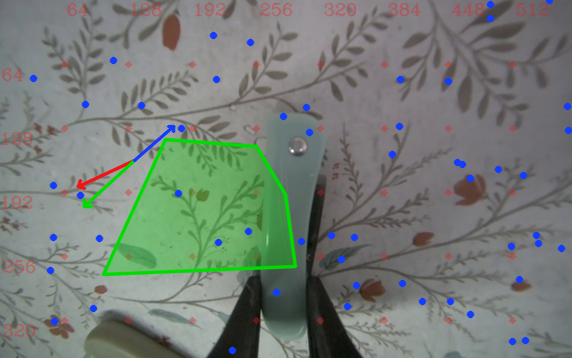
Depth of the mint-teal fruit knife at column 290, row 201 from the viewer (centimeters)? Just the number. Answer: 8.1
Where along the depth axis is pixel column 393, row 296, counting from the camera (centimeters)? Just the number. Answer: 9.5
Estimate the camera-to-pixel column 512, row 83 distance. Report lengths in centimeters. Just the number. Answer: 6.9
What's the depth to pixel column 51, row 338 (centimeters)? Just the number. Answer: 13.0
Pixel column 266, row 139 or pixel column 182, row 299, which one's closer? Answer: pixel column 266, row 139
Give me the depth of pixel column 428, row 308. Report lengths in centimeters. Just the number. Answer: 9.5
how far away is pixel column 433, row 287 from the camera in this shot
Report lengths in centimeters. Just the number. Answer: 9.2
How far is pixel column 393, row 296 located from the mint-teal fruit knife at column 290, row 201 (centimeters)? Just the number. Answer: 6.7
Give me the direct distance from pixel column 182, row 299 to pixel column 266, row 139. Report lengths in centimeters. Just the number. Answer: 9.5
